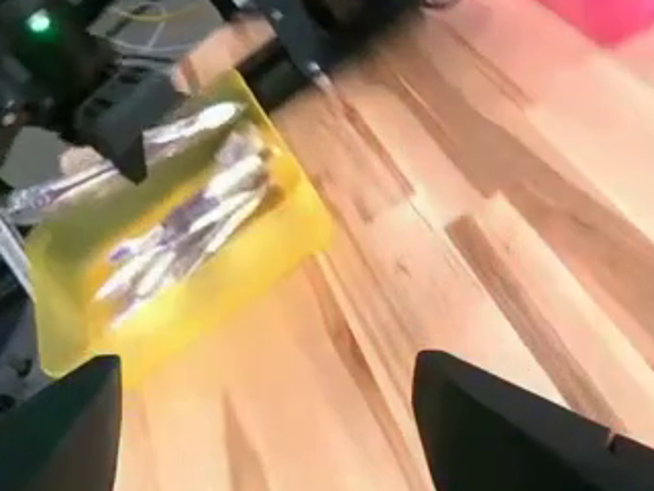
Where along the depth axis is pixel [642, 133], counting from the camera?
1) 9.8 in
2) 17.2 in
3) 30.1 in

2

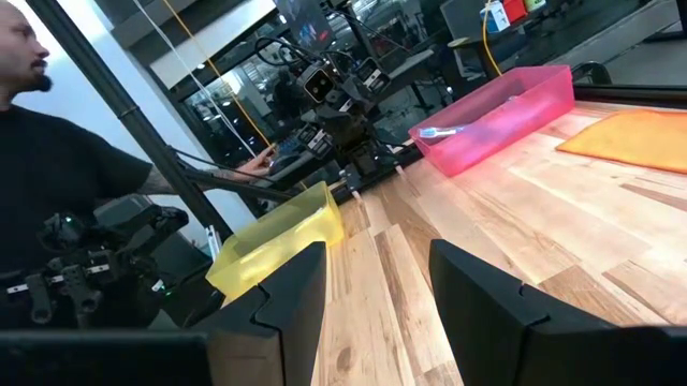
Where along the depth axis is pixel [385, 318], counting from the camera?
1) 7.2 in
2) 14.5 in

2

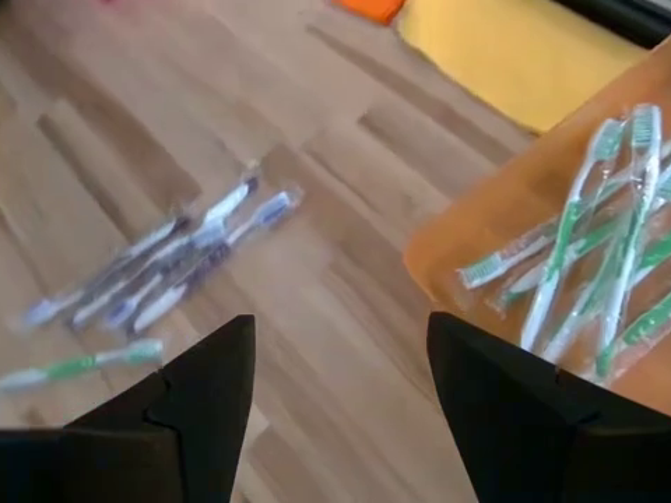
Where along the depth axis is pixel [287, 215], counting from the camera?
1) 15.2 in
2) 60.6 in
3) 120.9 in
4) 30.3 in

1

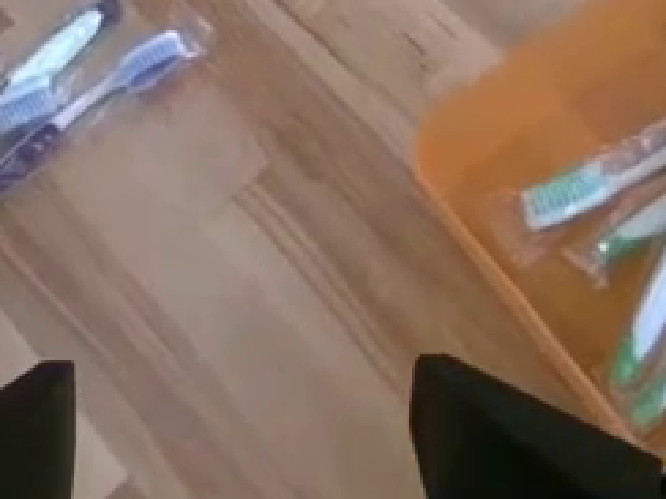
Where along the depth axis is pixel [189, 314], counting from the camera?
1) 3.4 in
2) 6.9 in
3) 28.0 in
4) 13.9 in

4

